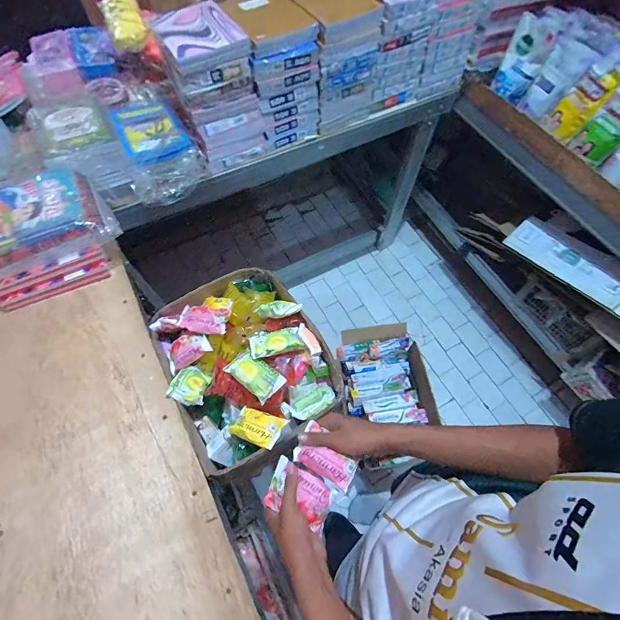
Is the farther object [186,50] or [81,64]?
[81,64]

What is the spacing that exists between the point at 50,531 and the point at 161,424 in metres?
0.211

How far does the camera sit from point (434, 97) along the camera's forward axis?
105.4cm

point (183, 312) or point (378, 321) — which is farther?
point (378, 321)

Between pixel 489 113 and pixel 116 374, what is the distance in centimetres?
123.9

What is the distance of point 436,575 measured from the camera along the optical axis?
32.1cm

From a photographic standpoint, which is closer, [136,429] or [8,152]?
[136,429]

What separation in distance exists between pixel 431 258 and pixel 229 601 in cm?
156.5

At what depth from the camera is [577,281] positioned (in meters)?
0.980

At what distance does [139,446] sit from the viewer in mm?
579

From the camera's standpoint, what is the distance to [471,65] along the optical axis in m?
1.028

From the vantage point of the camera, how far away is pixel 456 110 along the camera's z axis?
1.102 meters

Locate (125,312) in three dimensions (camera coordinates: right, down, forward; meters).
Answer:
(-0.382, 0.005, 0.696)

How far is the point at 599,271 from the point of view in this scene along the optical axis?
94.0 centimetres

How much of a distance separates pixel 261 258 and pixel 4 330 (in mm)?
1201

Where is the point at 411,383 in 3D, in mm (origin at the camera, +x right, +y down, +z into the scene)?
(361, 260, 1191)

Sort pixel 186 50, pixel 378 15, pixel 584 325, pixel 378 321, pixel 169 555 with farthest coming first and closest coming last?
1. pixel 378 321
2. pixel 584 325
3. pixel 378 15
4. pixel 186 50
5. pixel 169 555

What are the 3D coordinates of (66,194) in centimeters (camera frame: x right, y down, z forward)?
(-49.0, -23.2, 67.6)

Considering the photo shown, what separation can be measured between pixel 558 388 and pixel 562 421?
0.140 meters

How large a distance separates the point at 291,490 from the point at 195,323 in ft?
1.173

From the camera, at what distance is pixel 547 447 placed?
0.411 meters

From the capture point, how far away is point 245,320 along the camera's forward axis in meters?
0.734

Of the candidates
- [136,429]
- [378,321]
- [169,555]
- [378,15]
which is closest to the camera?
[169,555]
